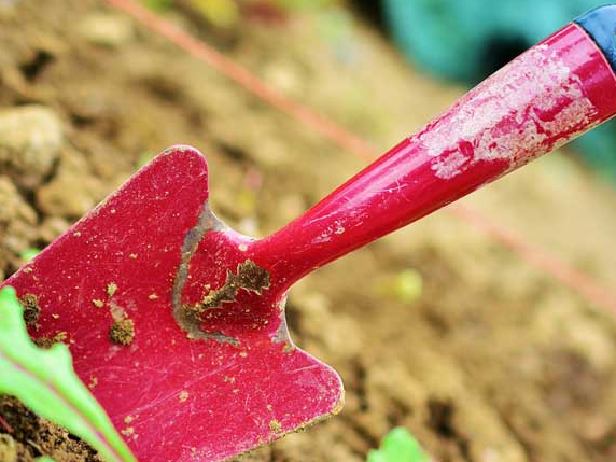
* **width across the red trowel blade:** 9 centimetres
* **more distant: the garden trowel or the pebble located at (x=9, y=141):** the pebble
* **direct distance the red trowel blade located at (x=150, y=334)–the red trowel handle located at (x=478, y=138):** 12 centimetres
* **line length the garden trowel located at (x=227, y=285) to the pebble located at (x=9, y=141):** 14 centimetres
